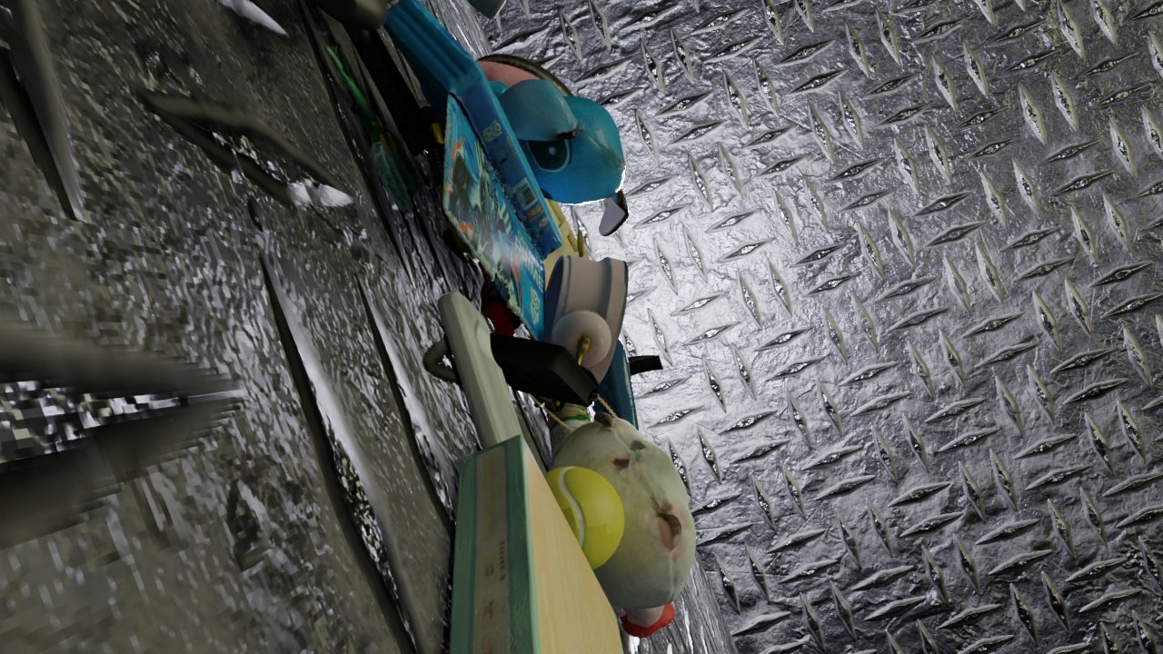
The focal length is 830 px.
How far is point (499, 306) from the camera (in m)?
0.703
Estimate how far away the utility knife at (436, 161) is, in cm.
72.6
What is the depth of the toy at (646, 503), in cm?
61.4
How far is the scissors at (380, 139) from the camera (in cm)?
54.3
